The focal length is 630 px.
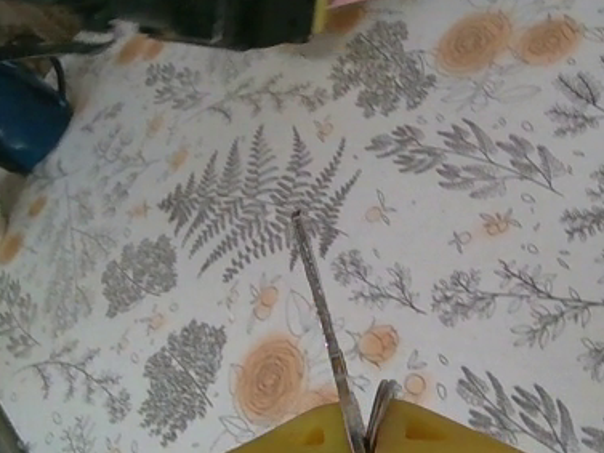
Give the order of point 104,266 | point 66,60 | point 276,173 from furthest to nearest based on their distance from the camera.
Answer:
point 66,60
point 104,266
point 276,173

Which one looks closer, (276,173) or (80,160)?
(276,173)

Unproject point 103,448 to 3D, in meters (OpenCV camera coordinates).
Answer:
(-0.103, 0.116, 0.339)

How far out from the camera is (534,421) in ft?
0.687

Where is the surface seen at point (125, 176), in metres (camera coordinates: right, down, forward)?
(-0.127, -0.036, 0.465)

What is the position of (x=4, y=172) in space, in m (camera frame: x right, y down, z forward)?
(-0.278, -0.052, 0.607)

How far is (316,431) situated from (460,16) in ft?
0.964

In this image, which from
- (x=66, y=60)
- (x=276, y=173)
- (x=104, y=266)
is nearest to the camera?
(x=276, y=173)

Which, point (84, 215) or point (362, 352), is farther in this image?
point (84, 215)

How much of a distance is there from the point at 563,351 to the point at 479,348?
32mm

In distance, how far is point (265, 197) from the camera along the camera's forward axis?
0.356m

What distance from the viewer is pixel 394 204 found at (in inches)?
11.58

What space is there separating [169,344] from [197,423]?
2.18 inches

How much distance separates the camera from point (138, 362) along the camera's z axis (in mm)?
354

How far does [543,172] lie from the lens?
25.2 centimetres

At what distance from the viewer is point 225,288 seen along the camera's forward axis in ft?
1.113

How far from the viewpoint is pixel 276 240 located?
0.332 meters

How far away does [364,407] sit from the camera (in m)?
0.253

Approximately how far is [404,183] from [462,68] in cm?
6.9

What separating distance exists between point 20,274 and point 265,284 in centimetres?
25.5

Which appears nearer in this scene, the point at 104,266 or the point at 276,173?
the point at 276,173

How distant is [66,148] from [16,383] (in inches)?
8.44

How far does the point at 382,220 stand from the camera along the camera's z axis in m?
0.294
